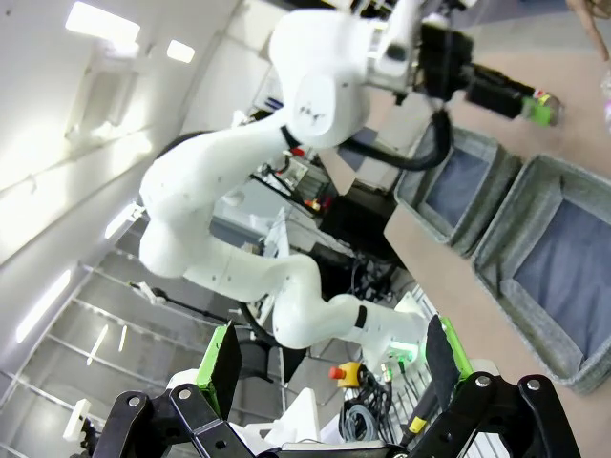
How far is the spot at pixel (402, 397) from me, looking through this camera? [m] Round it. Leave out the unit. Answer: 0.81
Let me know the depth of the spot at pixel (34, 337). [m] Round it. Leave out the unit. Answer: 2.34
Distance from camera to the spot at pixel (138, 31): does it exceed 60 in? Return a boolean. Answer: true
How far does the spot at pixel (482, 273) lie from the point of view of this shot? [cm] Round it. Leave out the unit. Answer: 50
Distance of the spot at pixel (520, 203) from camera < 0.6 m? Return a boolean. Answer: true
